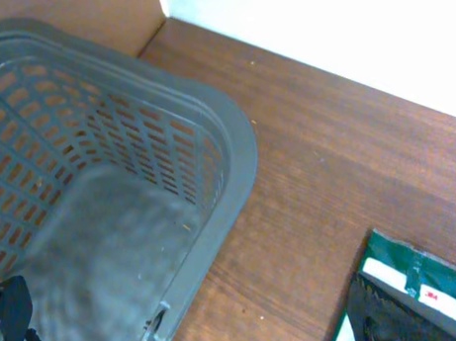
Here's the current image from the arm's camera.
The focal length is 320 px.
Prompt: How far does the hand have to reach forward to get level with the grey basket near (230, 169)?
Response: 125 mm.

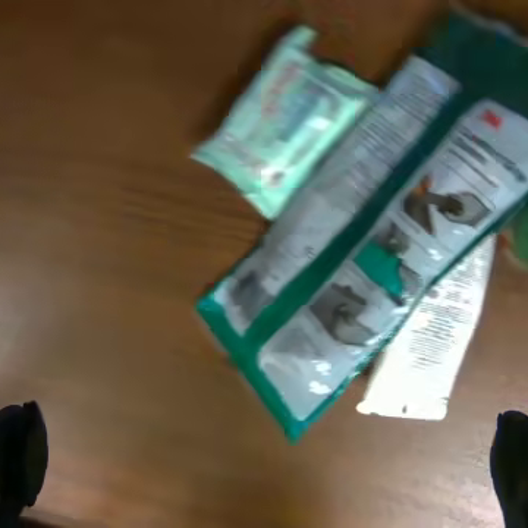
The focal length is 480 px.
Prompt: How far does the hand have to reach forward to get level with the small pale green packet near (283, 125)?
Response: 290 mm.

